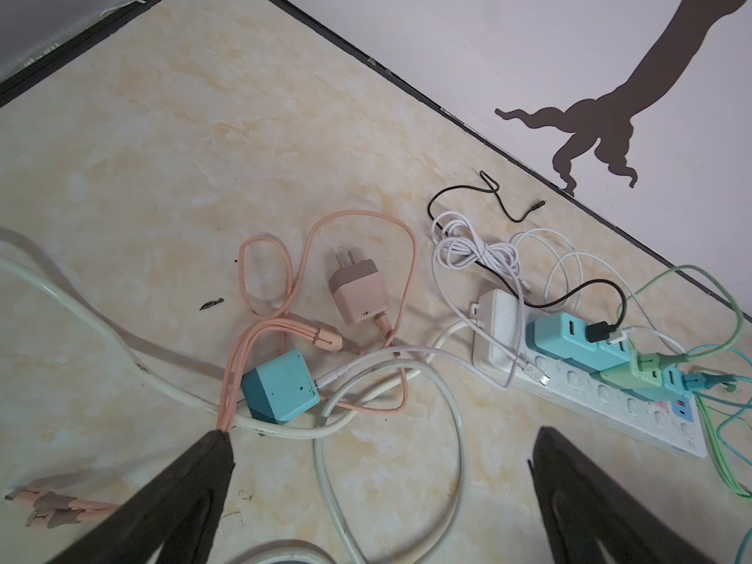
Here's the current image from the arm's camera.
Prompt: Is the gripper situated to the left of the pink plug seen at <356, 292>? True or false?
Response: false

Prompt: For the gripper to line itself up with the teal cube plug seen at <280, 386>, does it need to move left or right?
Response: left

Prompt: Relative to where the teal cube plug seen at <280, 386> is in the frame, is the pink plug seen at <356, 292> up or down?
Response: up

